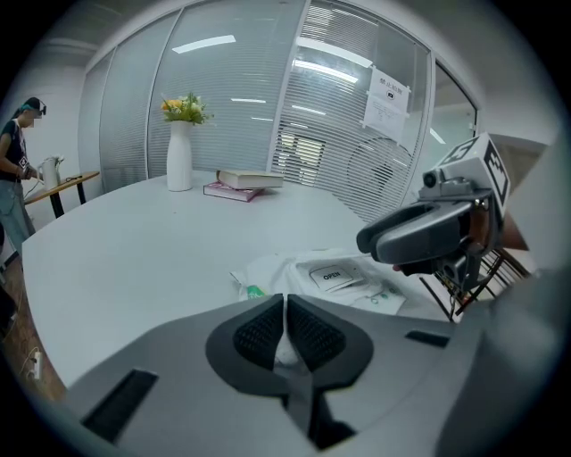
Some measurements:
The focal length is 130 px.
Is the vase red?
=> No, the vase is white.
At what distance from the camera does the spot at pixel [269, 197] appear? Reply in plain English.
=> In this image, the depth of the spot at pixel [269, 197] is roughly 49.1 centimeters.
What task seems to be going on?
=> Handling a packet of wipes
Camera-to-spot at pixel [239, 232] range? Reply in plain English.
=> The spot at pixel [239, 232] is at a depth of 25.1 centimeters.
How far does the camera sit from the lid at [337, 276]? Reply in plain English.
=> In camera coordinates, the lid at [337, 276] has a depth of 13.1 centimeters.
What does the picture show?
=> Two robot grippers are at a white table holding a white packet of wipes, a stack of books and a white vase of flowers, with a person standing in the background.
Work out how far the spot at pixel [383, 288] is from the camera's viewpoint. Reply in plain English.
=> In camera coordinates, the spot at pixel [383, 288] has a depth of 12.3 centimeters.
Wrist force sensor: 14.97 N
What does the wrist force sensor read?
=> The wrist force sensor reads 14.97 N.
